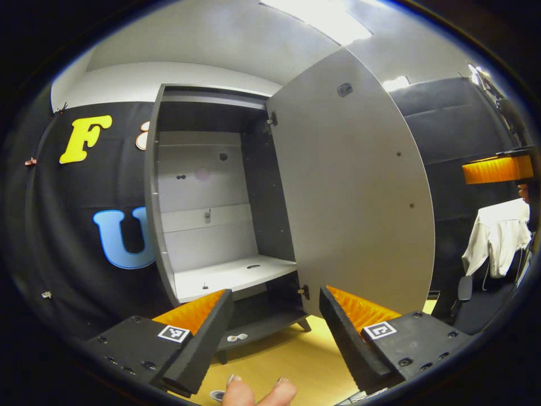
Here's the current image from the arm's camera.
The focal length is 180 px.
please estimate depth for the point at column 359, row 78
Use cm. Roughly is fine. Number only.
27
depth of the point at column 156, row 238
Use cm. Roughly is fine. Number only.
31
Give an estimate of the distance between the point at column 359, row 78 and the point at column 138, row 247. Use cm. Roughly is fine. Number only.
110
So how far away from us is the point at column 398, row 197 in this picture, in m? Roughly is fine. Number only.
0.26
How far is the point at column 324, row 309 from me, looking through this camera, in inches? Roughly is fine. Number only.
5
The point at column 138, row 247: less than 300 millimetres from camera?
No
